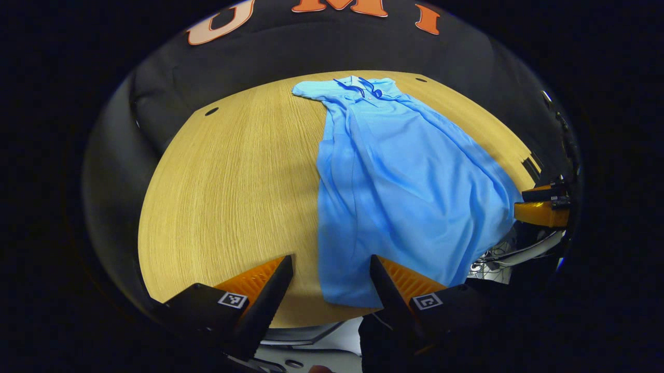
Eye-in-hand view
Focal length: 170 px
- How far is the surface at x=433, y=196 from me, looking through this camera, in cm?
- Looks like 17.4 centimetres.
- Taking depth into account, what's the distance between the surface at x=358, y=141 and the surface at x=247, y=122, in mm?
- Around 265 millimetres.
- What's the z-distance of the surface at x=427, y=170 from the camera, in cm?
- Approximately 19.7 centimetres.
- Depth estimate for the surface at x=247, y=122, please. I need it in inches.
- Roughly 12.4 inches.
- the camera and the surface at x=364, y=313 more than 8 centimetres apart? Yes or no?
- Yes.
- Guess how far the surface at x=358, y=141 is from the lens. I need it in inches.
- It's roughly 8.8 inches from the lens.
